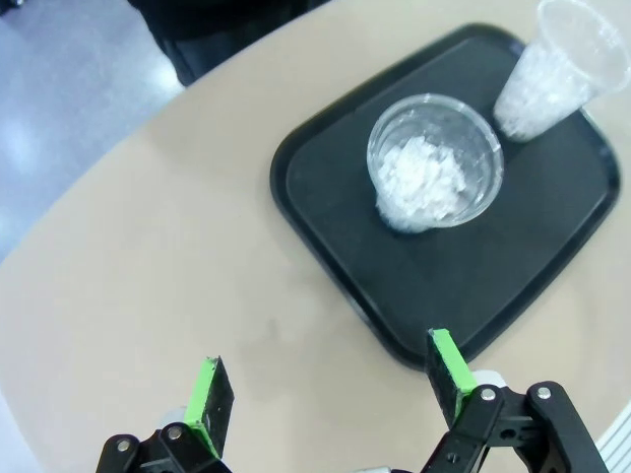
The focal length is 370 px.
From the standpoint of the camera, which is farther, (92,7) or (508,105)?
(92,7)

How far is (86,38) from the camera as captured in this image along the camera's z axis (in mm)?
1500

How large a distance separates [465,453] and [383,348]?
0.246 meters

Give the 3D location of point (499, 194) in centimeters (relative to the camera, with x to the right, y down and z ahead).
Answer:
(18.1, -4.3, 33.0)

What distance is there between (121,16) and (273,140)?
1.861 metres

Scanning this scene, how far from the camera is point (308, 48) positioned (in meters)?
0.372

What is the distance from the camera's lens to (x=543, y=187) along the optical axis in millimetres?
328

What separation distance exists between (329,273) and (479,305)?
0.470 ft

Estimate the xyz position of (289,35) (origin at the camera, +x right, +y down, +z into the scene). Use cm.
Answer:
(-3.1, -23.1, 37.7)

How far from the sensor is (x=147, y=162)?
1.186 ft

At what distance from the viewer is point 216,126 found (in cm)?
36.3

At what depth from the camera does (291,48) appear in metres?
0.373

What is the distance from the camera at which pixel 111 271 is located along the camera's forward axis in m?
0.346

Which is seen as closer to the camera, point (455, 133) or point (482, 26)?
point (455, 133)

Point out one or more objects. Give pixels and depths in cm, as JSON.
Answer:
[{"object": "shorter cup", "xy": [435, 164], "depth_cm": 27.6}]

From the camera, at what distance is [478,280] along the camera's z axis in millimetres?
318

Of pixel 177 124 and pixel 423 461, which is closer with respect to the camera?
pixel 423 461

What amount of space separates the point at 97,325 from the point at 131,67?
1533 millimetres
